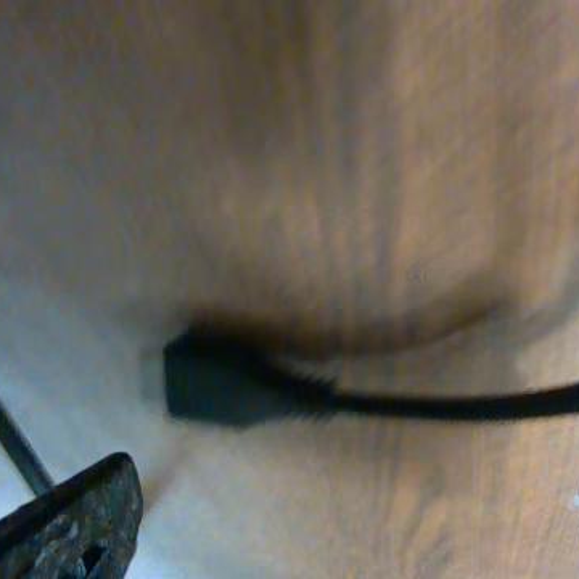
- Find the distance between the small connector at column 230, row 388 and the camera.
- 13.2cm
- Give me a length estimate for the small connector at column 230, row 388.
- 4.4cm
